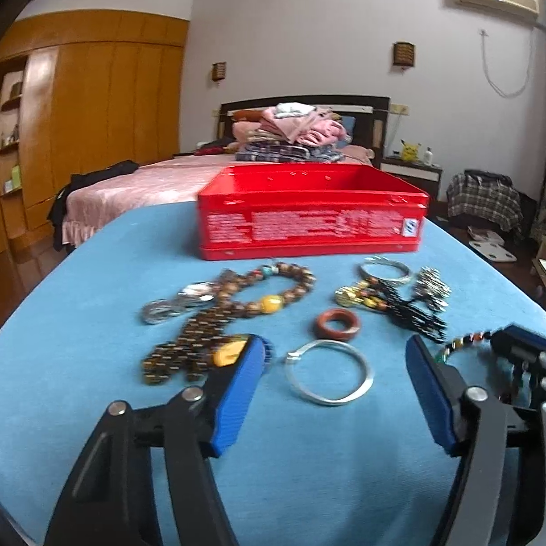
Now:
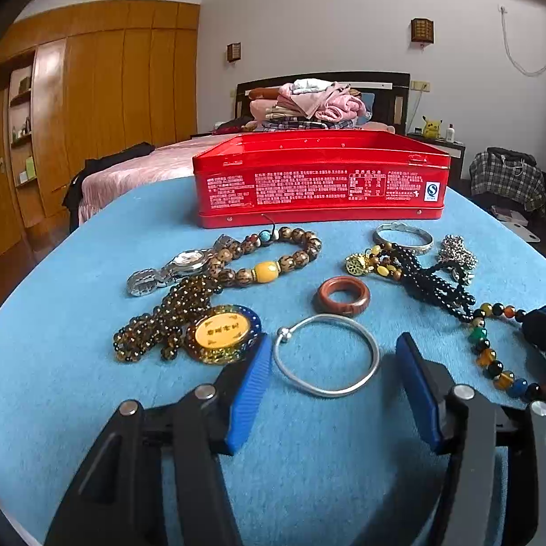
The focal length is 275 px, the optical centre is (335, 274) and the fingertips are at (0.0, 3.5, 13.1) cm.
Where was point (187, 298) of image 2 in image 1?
[203, 328]
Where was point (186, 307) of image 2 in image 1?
[204, 335]
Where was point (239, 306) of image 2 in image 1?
[252, 335]
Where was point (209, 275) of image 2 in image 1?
[220, 307]
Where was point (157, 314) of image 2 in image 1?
[179, 342]
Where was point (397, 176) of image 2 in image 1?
[379, 215]
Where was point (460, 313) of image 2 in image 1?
[435, 337]
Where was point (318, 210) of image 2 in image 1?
[309, 246]
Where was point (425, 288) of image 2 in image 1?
[405, 317]
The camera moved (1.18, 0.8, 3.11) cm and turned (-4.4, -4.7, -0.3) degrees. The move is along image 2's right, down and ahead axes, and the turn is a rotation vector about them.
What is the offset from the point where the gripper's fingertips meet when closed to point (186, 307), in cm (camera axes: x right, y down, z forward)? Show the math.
Match in image 1: (204, 335)
Lens distortion: large, but it mostly cancels out here
With the camera's turn undone = (204, 335) rotated by (4.4, 4.7, 0.3) degrees = (232, 311)
Parallax in x = 232 − 186 = 46 px
Pixels from centre = 232 − 335 = -103 px
Depth = (focal length × move right − pixels from centre × move ahead) ÷ parallax = (275 × 1.18 − (-103) × 3.11) ÷ 46 = (324.5 − (-320.33)) ÷ 46 = 644.83 ÷ 46 = 14.0 cm
Right of the camera ≈ -8.5 cm
Down from the camera ≈ 1.9 cm
From the fingertips = (right, down, depth) − fingertips = (-8.5, 1.9, 14.0) − (0.0, 3.5, 13.1) = (-8.5, -1.6, 0.9) cm
Between the fingers? no
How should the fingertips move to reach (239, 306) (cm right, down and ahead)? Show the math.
Match in image 1: (252, 335)
Lens distortion: small
With the camera's turn undone = (252, 335) rotated by (4.4, 4.7, 0.3) degrees = (277, 312)
Parallax in x = 277 − 239 = 38 px
Pixels from centre = 277 − 335 = -58 px
Depth = (focal length × move right − pixels from centre × move ahead) ÷ parallax = (275 × 1.18 − (-58) × 3.11) ÷ 38 = (324.5 − (-180.38)) ÷ 38 = 504.88 ÷ 38 = 13.3 cm
Right of the camera ≈ -4.9 cm
Down from the camera ≈ 1.6 cm
From the fingertips = (right, down, depth) − fingertips = (-4.9, 1.6, 13.3) − (0.0, 3.5, 13.1) = (-4.9, -1.9, 0.2) cm
Between the fingers? maybe
